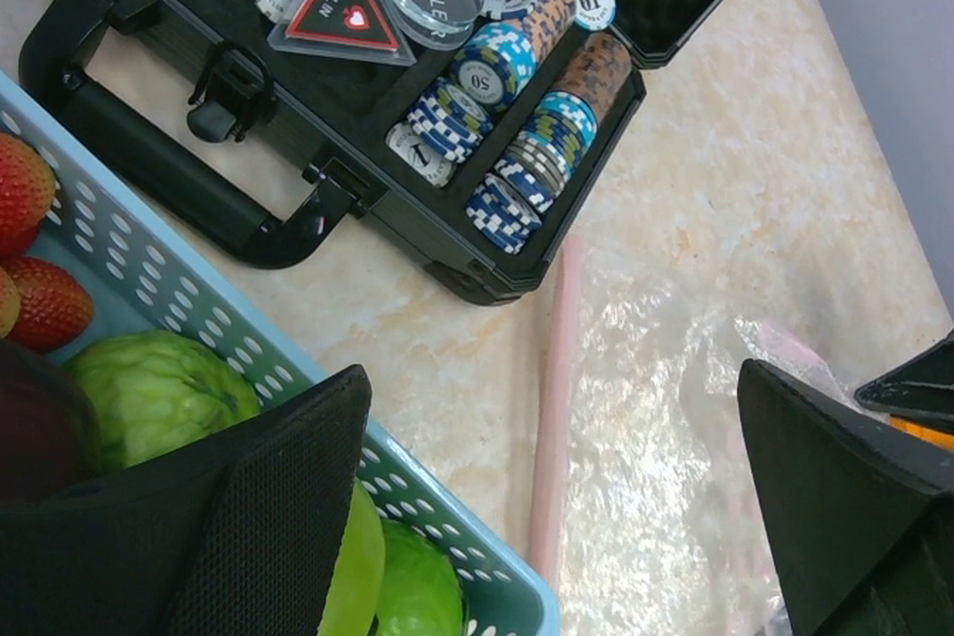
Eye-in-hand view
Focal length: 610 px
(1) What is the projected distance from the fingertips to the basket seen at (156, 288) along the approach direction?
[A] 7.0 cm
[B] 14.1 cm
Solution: [A] 7.0 cm
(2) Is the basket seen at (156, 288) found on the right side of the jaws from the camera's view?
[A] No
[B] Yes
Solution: [A] No
